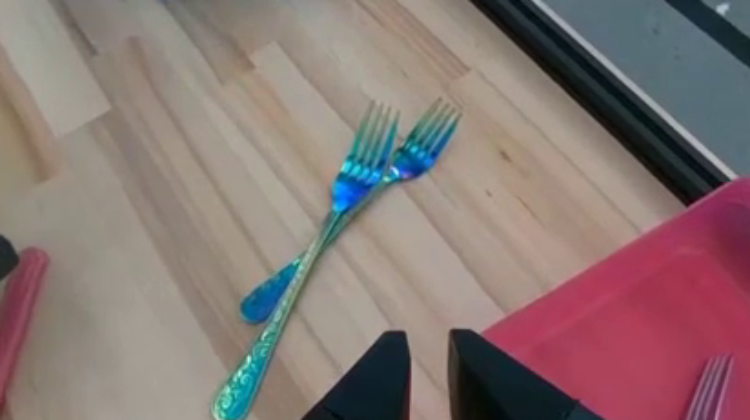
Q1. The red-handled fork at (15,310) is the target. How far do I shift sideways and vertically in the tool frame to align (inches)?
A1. left 8.7 inches and down 3.8 inches

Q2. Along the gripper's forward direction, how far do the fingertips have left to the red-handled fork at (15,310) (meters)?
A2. ~0.210 meters

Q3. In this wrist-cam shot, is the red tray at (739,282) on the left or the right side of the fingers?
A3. right

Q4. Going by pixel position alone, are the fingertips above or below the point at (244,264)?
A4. below

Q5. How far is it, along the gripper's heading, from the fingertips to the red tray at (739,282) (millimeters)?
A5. ~207 millimeters

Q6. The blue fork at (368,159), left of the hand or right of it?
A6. left

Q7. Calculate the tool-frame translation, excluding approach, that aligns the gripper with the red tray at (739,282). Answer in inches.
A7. right 7.6 inches and down 3.0 inches

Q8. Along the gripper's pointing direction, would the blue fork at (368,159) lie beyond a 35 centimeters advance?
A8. no

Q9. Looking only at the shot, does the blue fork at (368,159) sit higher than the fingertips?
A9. yes

